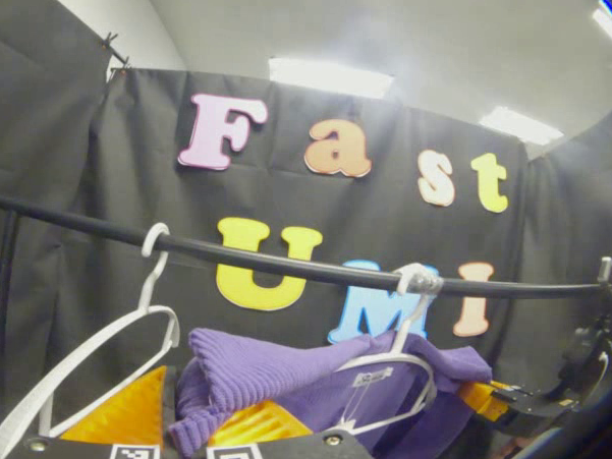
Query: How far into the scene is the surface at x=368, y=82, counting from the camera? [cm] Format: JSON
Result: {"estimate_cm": 304.2}
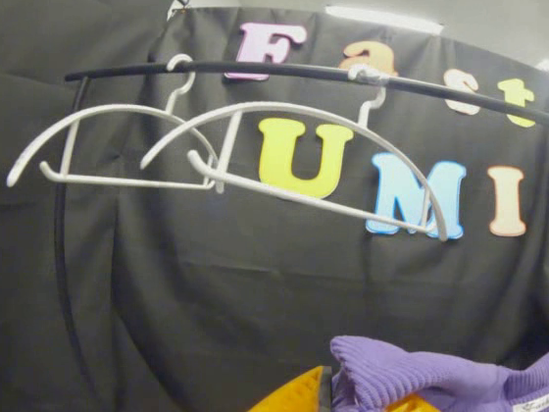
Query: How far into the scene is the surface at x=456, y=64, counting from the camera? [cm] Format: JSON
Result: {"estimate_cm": 108.6}
